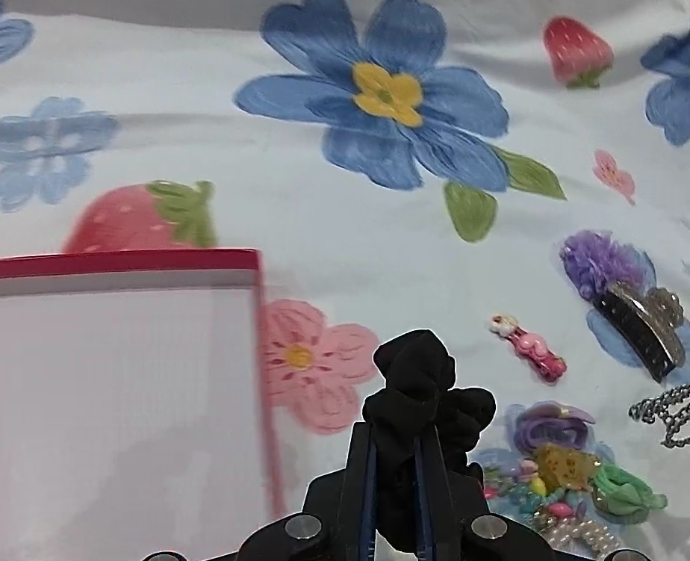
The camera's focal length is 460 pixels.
- Locate a red-rimmed box and estimate the distance from the camera (cm).
- (258, 368), 24 cm
- Guess how far the purple flower near (600, 262) is from the lens. (Unit: cm) Roughly is fine.
- That's 35 cm.
- distance camera the pink clip
(Unit: cm) Roughly is fine.
- Depth: 28 cm.
